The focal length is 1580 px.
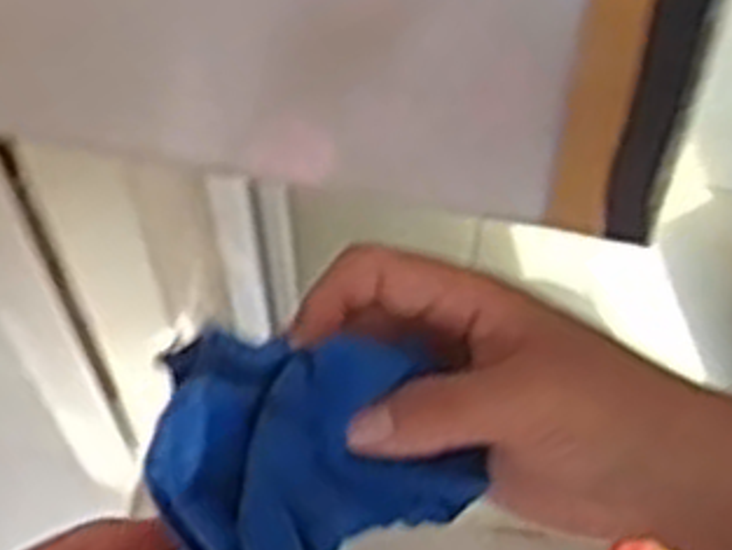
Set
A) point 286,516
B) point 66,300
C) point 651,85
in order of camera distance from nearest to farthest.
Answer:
point 286,516, point 651,85, point 66,300

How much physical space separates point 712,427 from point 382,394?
0.092m

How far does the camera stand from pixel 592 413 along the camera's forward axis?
1.364ft

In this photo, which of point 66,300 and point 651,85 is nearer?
point 651,85

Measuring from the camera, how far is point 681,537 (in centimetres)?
44.6

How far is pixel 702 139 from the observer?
163.9 centimetres

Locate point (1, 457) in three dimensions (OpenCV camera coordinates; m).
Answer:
(-0.296, 0.148, 1.315)

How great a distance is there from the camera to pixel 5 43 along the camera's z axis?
29.86 inches

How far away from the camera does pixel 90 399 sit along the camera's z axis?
121.5 centimetres

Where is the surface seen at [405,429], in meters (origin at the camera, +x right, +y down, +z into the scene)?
(0.010, 0.040, 0.412)

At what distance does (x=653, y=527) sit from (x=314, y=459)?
10.5 centimetres

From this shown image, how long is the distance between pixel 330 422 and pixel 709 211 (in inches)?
50.82

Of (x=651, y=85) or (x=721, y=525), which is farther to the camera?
(x=651, y=85)

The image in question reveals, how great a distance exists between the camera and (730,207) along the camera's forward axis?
5.381 ft

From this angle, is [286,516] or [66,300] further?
[66,300]

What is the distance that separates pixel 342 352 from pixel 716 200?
1.292m

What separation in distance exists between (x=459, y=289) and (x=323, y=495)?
0.070 meters

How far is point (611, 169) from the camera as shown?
0.706 metres

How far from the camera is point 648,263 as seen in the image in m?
1.615

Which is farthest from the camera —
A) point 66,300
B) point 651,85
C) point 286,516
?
point 66,300

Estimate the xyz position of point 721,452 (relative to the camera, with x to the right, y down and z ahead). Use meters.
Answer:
(0.097, 0.049, 0.426)

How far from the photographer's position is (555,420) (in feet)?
1.355

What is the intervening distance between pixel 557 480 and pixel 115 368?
805mm
